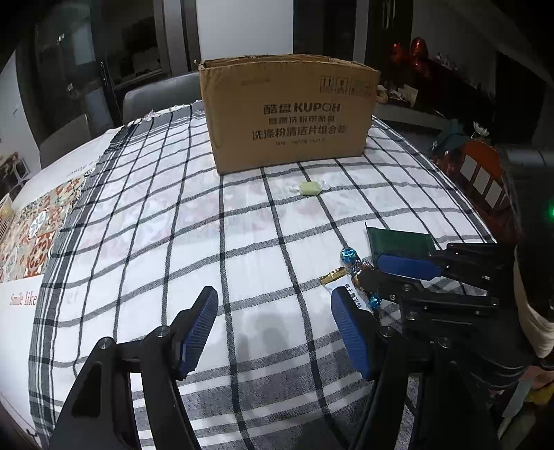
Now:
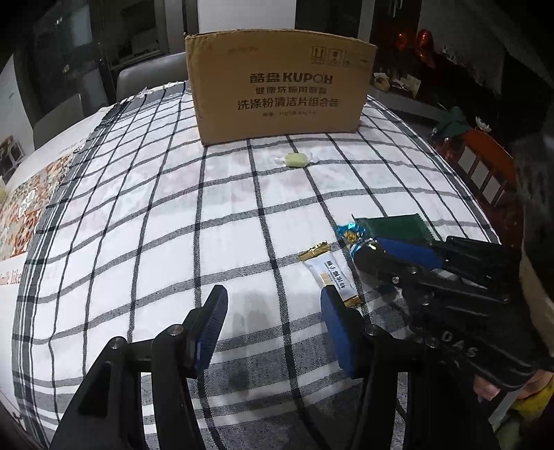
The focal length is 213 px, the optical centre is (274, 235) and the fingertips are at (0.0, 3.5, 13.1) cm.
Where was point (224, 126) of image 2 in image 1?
[239, 155]
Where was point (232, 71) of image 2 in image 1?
[246, 102]
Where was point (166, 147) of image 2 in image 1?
[182, 175]
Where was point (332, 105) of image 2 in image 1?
[340, 132]
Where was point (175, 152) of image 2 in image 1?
[192, 181]
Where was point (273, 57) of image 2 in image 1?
[285, 88]
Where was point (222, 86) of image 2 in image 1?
[237, 118]
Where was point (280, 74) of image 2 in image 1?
[292, 104]
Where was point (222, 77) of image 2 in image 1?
[237, 109]
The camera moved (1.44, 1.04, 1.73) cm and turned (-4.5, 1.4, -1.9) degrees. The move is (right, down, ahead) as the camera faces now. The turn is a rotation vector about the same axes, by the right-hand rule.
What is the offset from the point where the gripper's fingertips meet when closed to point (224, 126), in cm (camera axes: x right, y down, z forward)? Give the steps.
Same point in image 1: (239, 155)
Lens distortion: too large to triangulate
Estimated depth ≈ 23.9 cm
Right of the camera ≈ -6.4 cm
Down from the camera ≈ -13.8 cm
From the fingertips = (right, down, depth) - fingertips = (-6.4, -13.8, 23.9) - (0.0, 3.5, 13.1) = (-6.4, -17.3, 10.8) cm
Between the fingers? no
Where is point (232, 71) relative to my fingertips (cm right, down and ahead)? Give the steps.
Same point in image 1: (246, 102)
Lens distortion: too large to triangulate
Estimated depth ≈ 17.8 cm
Right of the camera ≈ -4.6 cm
Down from the camera ≈ -17.9 cm
From the fingertips = (right, down, depth) - fingertips = (-4.6, -17.9, 17.8) - (0.0, 3.5, 13.1) = (-4.6, -21.4, 4.7) cm
Between the fingers? no
